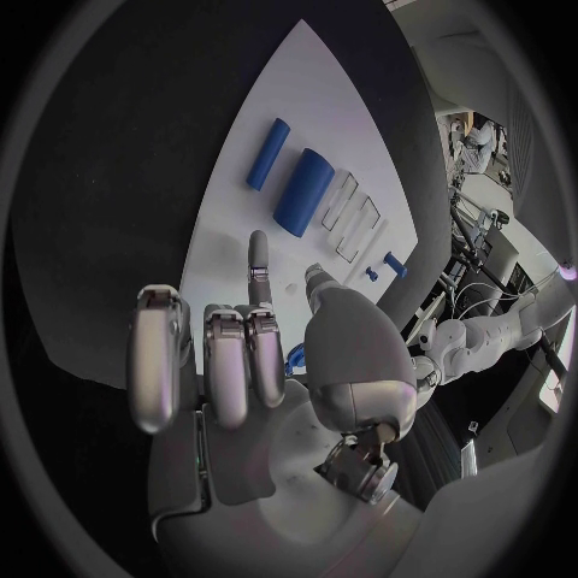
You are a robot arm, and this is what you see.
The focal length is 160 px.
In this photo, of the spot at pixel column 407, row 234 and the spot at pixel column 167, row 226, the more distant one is the spot at pixel column 407, row 234.
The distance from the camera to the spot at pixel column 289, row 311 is 9.3 inches.
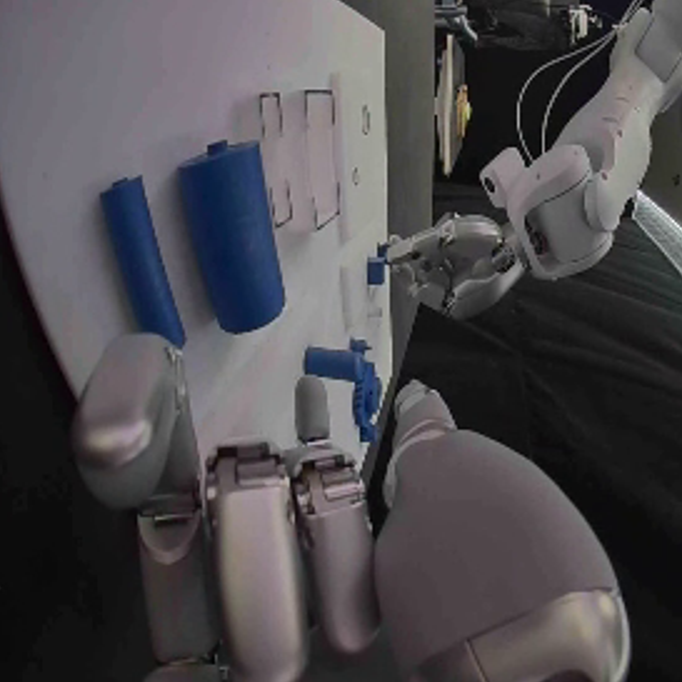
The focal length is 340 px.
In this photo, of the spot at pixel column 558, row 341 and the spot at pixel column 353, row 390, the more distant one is the spot at pixel column 558, row 341.
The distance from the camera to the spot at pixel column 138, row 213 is 3.8 inches.
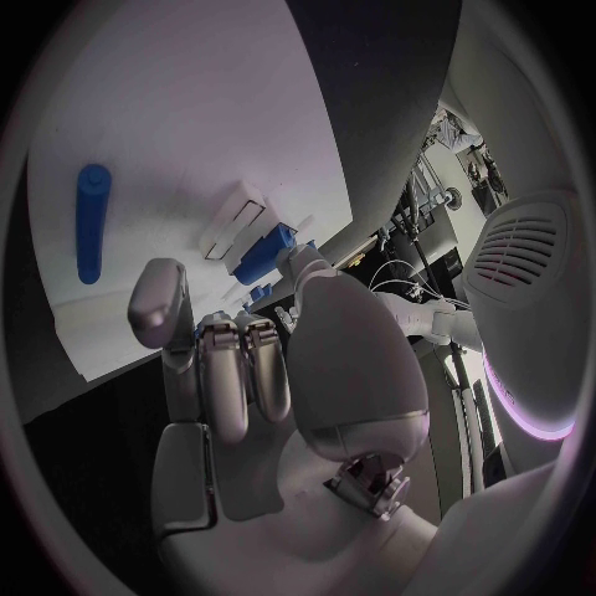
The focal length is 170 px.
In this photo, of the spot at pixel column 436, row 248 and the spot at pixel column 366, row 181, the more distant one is the spot at pixel column 436, row 248.
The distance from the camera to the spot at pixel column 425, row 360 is 82.1 inches.
